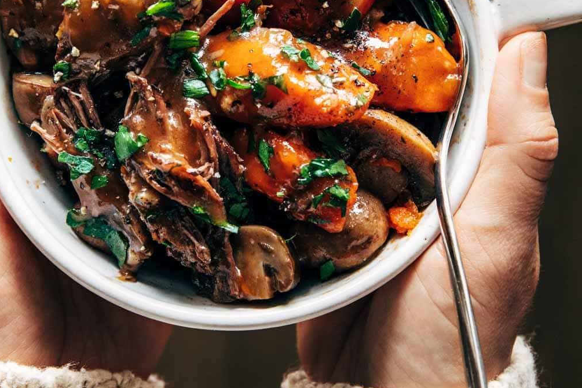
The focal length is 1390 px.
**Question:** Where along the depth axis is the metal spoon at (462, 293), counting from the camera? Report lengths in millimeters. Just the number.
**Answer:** 356

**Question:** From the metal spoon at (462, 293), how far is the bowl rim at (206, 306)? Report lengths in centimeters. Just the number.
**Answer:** 6.6

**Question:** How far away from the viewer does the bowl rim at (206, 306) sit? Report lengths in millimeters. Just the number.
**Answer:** 364

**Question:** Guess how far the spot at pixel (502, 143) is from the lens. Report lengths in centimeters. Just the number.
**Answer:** 38.9

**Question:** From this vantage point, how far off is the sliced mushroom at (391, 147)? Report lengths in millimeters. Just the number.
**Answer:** 363

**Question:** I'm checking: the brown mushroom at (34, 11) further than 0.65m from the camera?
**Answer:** nope

